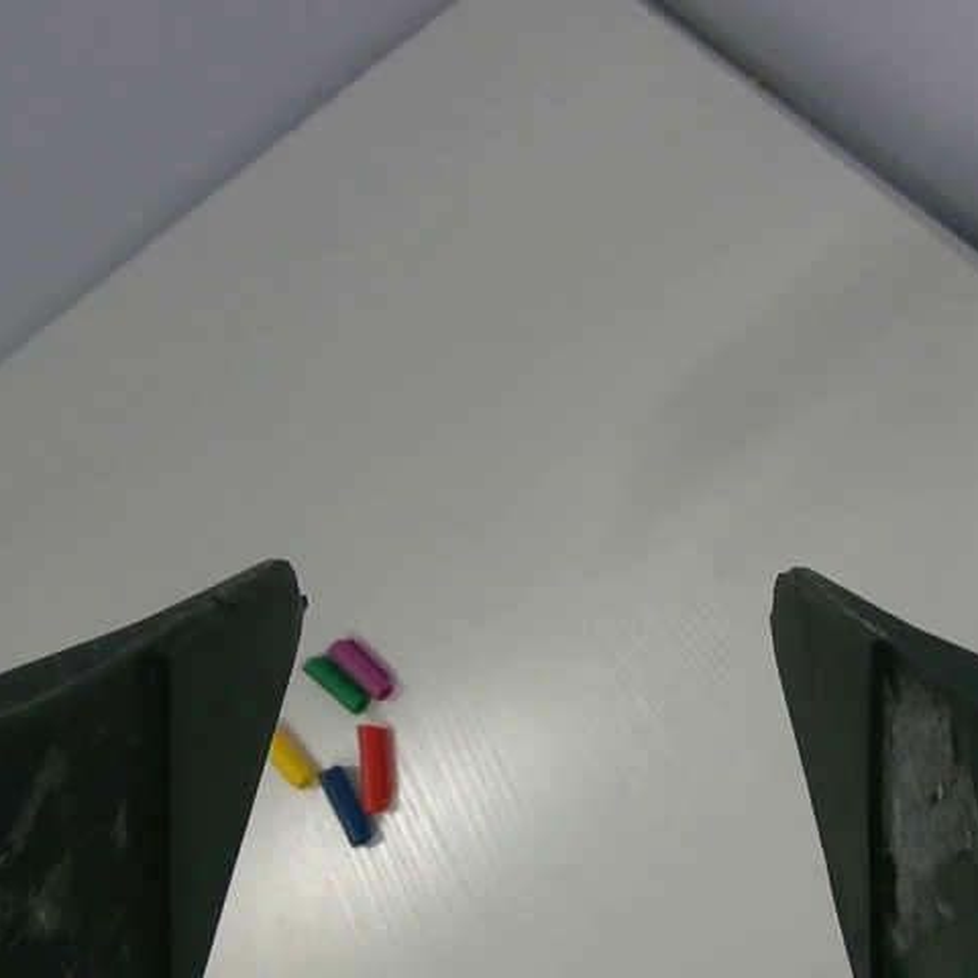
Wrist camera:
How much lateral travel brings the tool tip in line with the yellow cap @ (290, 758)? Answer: left by 5.4 in
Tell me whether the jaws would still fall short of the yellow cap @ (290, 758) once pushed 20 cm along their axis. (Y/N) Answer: N
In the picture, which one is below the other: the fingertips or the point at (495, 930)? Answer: the point at (495, 930)
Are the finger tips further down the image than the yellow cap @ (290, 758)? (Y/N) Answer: N
